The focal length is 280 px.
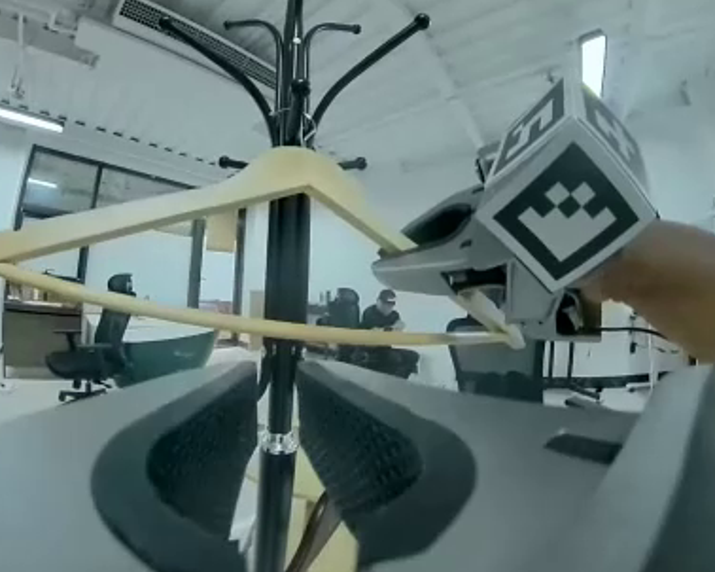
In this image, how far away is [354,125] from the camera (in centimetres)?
439.7

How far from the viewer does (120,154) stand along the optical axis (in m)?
4.104

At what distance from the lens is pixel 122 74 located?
1756 mm

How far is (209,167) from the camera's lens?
18.893 ft

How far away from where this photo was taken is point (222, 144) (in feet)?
15.723

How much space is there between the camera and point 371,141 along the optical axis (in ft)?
16.509

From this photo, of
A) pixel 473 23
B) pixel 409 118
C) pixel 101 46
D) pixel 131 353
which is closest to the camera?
pixel 101 46

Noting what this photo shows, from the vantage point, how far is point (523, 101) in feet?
12.023

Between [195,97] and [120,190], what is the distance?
3.846 m

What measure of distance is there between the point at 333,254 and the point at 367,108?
4090 mm

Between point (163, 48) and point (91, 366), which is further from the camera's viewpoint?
point (91, 366)

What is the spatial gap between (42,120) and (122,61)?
208.3 cm

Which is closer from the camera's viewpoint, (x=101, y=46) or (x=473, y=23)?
(x=101, y=46)

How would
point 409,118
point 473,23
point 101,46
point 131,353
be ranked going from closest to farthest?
point 101,46 → point 473,23 → point 131,353 → point 409,118

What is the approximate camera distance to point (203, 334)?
4117 millimetres

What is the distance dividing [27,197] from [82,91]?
2.523m

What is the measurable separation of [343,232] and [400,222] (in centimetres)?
158.5

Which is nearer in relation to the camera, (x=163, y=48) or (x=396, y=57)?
(x=163, y=48)

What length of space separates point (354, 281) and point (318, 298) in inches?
46.32

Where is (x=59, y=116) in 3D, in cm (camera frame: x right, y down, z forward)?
(-500.3, -265.2, 268.0)

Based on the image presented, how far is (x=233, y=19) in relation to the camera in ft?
5.976

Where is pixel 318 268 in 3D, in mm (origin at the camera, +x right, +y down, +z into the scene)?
(-1004, -459, 7678)

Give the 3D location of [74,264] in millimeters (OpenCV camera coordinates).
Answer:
(-5345, -94, 3965)
